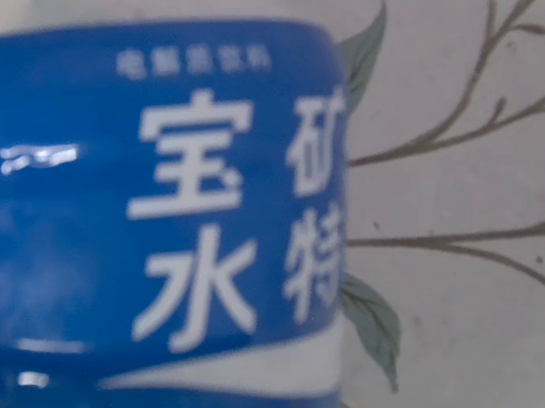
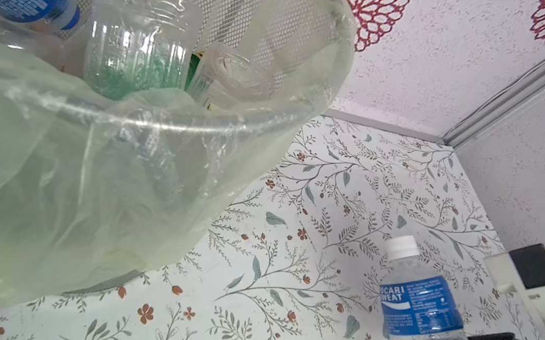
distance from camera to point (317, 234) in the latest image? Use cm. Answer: about 49.1 centimeters
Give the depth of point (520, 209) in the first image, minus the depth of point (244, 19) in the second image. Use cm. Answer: -14.8 centimeters
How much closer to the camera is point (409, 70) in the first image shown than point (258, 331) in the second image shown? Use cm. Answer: 26.2 centimeters
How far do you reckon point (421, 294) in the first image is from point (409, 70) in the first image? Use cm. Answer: about 4.4 centimeters
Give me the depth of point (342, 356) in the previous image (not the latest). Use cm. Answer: about 12.6 centimeters
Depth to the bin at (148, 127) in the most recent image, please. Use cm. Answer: about 11.1 centimeters
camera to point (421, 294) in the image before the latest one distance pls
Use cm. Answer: about 12.6 centimeters
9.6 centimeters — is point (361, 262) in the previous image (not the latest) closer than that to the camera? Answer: no
